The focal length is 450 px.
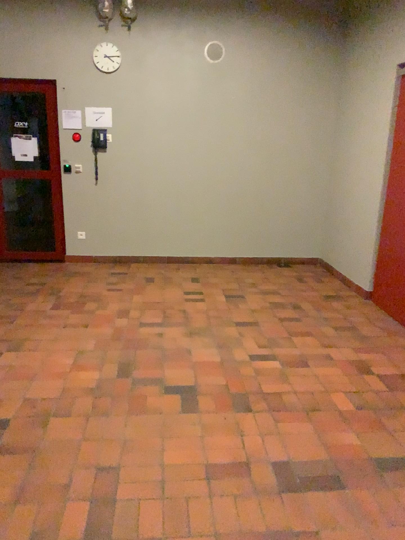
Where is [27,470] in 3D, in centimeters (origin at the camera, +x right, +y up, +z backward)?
(-79, -94, -205)

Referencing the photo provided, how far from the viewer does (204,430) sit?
2383 millimetres

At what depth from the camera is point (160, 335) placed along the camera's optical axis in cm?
353

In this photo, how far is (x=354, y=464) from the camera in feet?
7.06

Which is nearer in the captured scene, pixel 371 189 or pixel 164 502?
pixel 164 502

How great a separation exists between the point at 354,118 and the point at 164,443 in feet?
13.3

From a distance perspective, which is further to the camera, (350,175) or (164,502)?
(350,175)

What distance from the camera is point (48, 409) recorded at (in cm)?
252

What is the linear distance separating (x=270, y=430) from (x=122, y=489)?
0.84 m

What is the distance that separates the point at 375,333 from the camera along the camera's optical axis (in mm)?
3691

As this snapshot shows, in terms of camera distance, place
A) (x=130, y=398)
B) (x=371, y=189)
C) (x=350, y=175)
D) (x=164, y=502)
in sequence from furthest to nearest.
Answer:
(x=350, y=175) > (x=371, y=189) > (x=130, y=398) > (x=164, y=502)

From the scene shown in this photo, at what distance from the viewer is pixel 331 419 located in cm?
249

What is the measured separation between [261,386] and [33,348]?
1.65 meters

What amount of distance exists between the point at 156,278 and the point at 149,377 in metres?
2.14

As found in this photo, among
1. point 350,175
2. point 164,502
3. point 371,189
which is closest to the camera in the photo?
point 164,502

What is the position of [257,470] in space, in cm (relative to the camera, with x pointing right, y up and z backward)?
(26, -96, -210)

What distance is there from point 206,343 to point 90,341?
2.86ft

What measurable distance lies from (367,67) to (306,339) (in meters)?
2.92

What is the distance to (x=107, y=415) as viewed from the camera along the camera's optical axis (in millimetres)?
2477

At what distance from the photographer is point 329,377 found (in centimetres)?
295

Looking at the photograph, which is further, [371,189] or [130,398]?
[371,189]

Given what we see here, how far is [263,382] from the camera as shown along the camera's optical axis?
2881 mm

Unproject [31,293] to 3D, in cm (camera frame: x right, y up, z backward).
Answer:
(-165, -28, -436)
